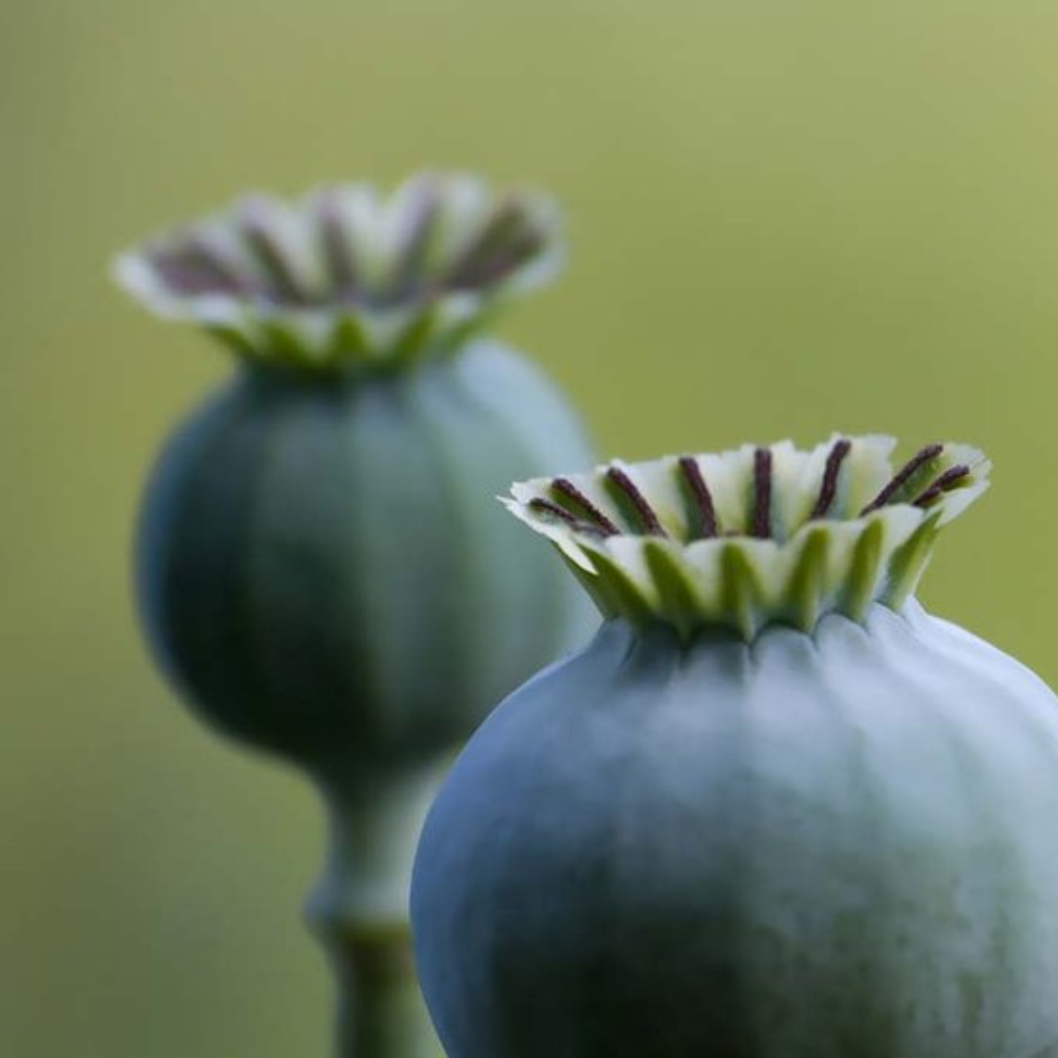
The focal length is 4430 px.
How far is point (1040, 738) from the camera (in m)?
0.240
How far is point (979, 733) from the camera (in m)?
0.238
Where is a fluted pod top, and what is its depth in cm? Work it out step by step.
Pixel: (755, 529)
Opposite edges: (526, 522), (985, 488)
Span in the image = sqrt((985 - 526)**2 + (522 - 488)**2) = 460 px
Real span ~ 2.5 cm
Depth = focal length * real span / span in the image = 4430 * 2.5 / 460 = 24.1 cm
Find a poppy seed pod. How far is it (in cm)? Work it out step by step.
Pixel: (354, 469)
Opposite edges: (337, 774), (371, 192)
Span in the image = sqrt((371 - 337)**2 + (774 - 192)**2) = 583 px
Real span ~ 4.1 cm
Depth = focal length * real span / span in the image = 4430 * 4.1 / 583 = 31.2 cm
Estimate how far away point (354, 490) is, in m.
0.311
